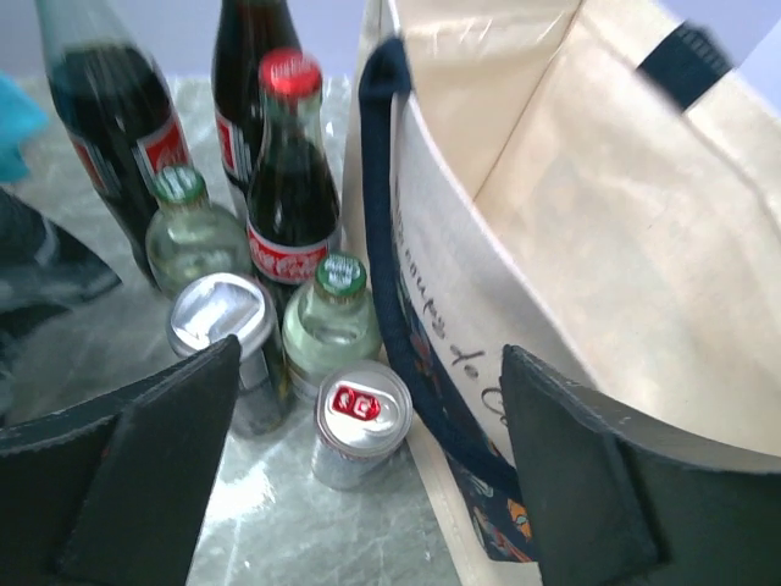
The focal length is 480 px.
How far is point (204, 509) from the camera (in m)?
0.12
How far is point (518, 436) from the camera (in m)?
0.13
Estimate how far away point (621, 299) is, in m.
0.33
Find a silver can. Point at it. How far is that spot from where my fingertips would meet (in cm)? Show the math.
Where the fingertips would meet: at (369, 352), depth ≈ 14.9 cm
Silver can: at (364, 403), depth ≈ 25.5 cm
Ahead = object depth − fingertip depth = 25.5 − 14.9 = 10.6 cm
Right of the fingertips ≈ -0.7 cm
Down from the fingertips ≈ 4.0 cm
Total distance = √(ahead² + right² + down²) = √(10.6² + (-0.7)² + 4.0²) = 11.4 cm
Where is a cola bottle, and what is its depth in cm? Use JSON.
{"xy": [110, 90], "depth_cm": 24.6}
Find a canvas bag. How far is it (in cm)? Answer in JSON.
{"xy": [576, 210], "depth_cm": 34.5}
